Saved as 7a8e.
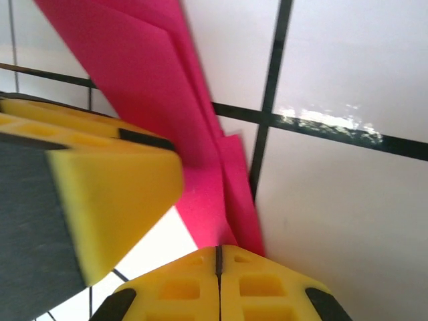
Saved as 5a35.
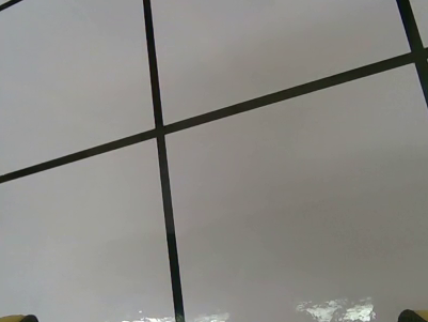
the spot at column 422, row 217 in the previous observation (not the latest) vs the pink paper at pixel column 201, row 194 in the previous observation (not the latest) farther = The pink paper at pixel column 201, row 194 in the previous observation (not the latest)
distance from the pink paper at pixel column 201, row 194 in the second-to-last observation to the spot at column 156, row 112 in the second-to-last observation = 3.7 centimetres
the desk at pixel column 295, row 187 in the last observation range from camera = 14.9 centimetres
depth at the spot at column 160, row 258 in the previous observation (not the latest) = 12.2 centimetres
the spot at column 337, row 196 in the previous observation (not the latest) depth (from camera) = 7.2 centimetres
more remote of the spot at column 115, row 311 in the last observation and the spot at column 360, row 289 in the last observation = The spot at column 115, row 311 in the last observation
